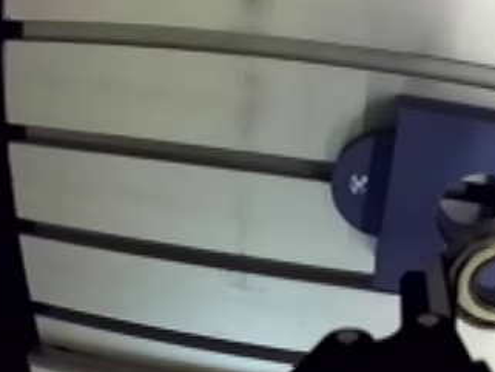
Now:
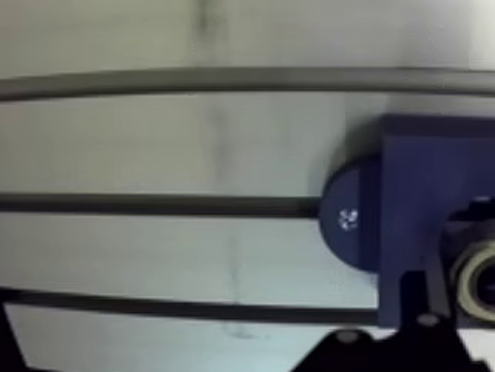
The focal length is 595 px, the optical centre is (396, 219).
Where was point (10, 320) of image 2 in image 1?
[22, 251]
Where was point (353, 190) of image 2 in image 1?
[366, 159]
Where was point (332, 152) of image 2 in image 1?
[350, 123]
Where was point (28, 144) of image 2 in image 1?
[71, 84]
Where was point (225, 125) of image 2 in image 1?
[258, 88]
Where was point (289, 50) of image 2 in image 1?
[324, 27]
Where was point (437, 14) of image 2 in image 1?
[457, 12]
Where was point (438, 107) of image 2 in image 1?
[449, 94]
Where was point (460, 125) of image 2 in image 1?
[467, 110]
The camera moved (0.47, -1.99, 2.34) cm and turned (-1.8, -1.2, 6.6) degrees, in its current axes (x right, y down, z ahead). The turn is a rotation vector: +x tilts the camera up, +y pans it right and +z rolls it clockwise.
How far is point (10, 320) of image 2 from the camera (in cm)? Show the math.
Match in image 1: (22, 251)
Lens distortion: too large to triangulate
Depth ≈ 24.7 cm
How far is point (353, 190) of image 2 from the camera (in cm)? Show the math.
Match in image 1: (366, 159)
Lens distortion: small
Without the rotation = (366, 159) rotated by (1.8, 1.2, -6.6) degrees = (371, 143)
Disparity in y = 143 − 190 = -47 px
Pixels from centre = 143 − 219 = -76 px
Depth = (focal length × move down − pixels from centre × move ahead) / disparity = (595 × (-1.99) − (-76) × 2.34) / (-47) = (-1184.05 − (-177.84)) / (-47) = -1006.21 / (-47) = 21.4 cm
